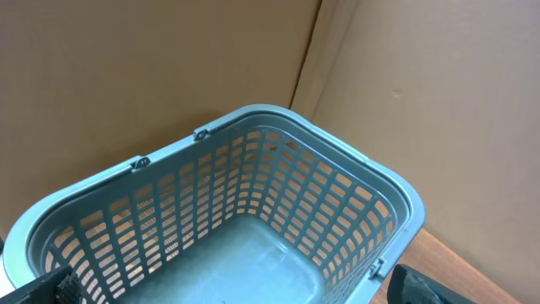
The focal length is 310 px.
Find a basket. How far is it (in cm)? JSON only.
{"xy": [349, 172], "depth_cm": 46.9}
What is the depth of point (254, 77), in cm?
69.0
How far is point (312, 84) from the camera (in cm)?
82.7
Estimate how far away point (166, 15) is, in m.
0.485
